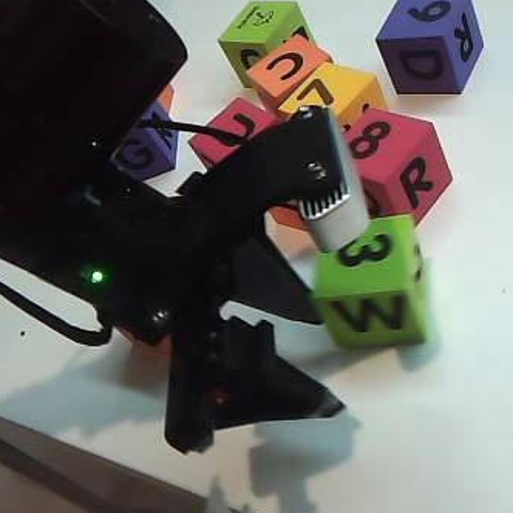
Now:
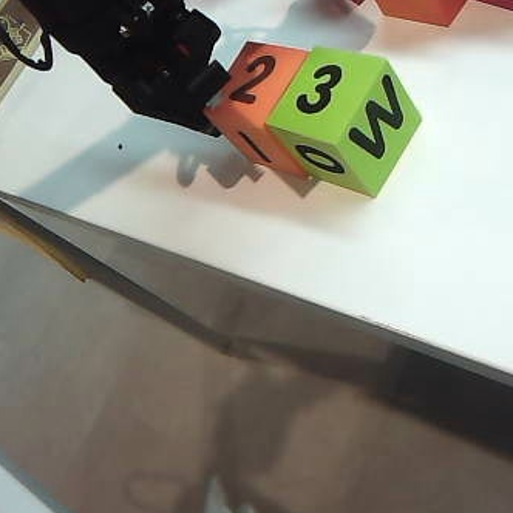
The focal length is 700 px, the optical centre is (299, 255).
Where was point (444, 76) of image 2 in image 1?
hidden
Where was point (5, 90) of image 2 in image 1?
out of view
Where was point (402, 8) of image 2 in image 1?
[292, 220]
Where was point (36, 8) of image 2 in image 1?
moved
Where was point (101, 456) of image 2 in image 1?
out of view
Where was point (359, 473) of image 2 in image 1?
out of view
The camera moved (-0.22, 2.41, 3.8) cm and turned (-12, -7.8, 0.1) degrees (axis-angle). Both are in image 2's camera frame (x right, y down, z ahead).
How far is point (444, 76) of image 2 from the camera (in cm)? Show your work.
Same point in image 1: hidden, so can't triangulate
Depth ≈ 38.2 cm
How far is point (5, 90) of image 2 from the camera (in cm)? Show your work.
Same point in image 1: out of view, so can't triangulate
Depth ≈ 63.1 cm
